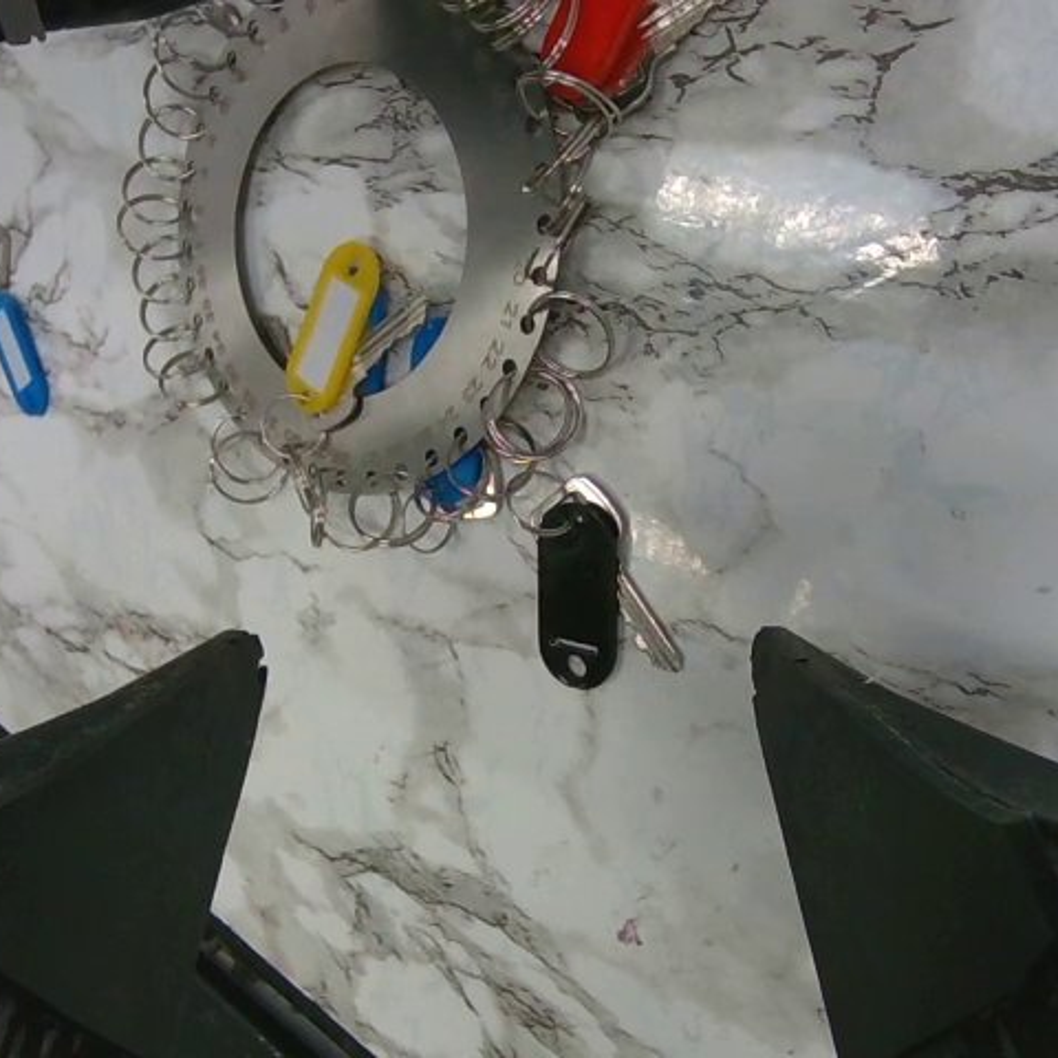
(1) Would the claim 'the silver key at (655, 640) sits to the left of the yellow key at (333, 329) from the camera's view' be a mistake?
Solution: yes
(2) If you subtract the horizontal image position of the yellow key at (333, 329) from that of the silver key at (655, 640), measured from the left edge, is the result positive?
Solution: yes
